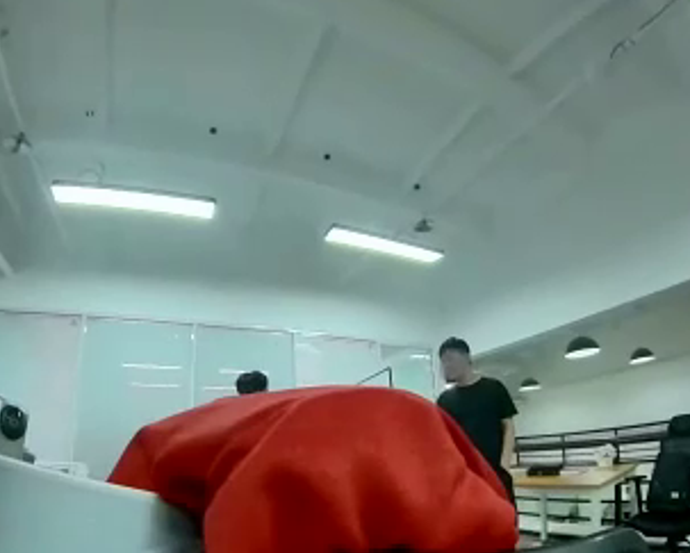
[request] Kindly provide the distance between the surface at (133, 244) and the surface at (381, 64).
[reply] Roughly 2.89 metres.
[request] The surface at (133, 244) — depth?
[reply] Roughly 3.28 metres.
[request] Now find how far the surface at (570, 362) is from the surface at (401, 117).
[reply] Roughly 4.18 metres.
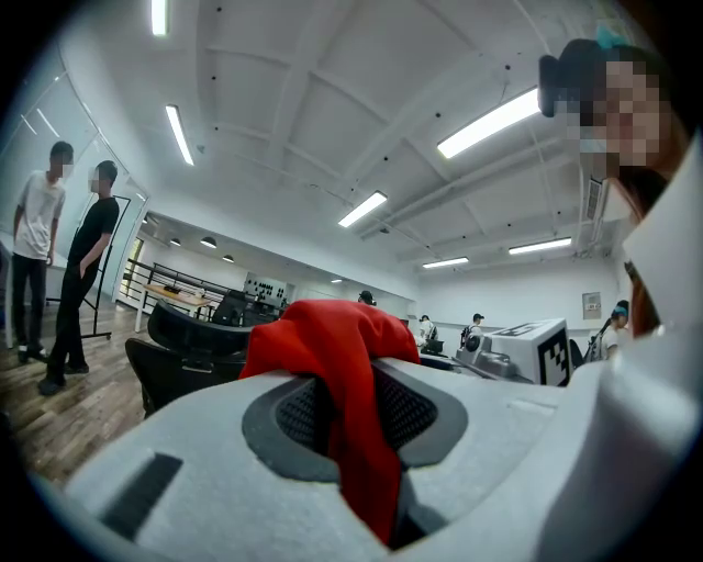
[request] Kindly provide the distance between the surface at (354, 192) and the surface at (290, 148).
[reply] Roughly 1.55 metres.
[request] The surface at (269, 159) — depth?
[reply] Roughly 2.78 metres.
[request] Now find how far the surface at (455, 311) is from the surface at (282, 203).
[reply] Roughly 5.75 metres.
